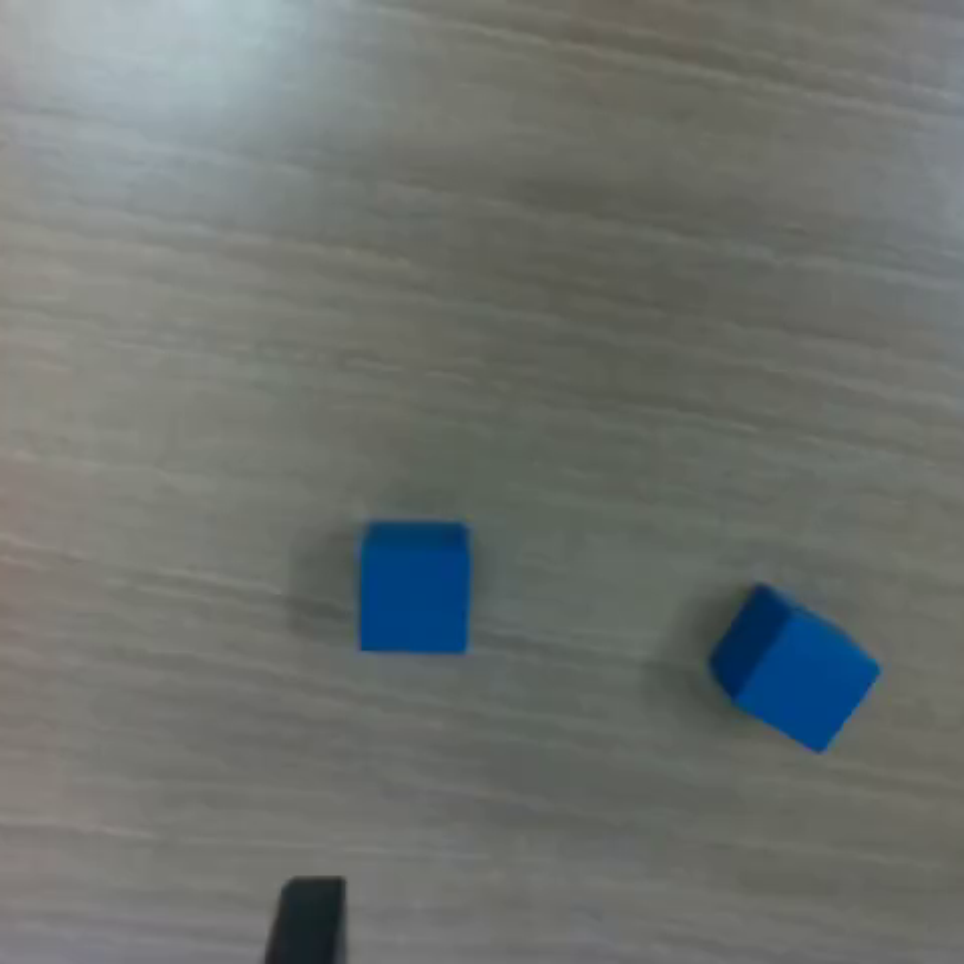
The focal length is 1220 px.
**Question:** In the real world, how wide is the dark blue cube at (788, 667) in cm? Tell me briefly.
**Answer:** Just about 3.4 cm.

